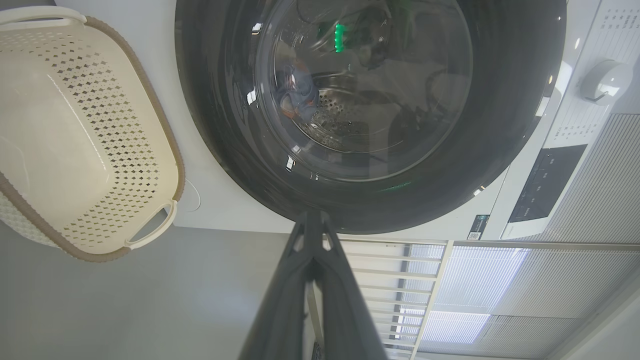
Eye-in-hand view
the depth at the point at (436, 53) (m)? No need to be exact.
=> 0.30
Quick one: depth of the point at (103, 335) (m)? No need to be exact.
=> 0.41
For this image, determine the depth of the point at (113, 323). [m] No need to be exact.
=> 0.43
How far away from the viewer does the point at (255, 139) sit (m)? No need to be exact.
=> 0.37
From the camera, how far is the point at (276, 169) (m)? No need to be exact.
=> 0.39
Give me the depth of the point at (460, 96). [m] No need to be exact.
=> 0.31
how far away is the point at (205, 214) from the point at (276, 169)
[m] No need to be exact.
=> 0.23
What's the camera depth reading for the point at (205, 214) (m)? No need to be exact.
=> 0.52
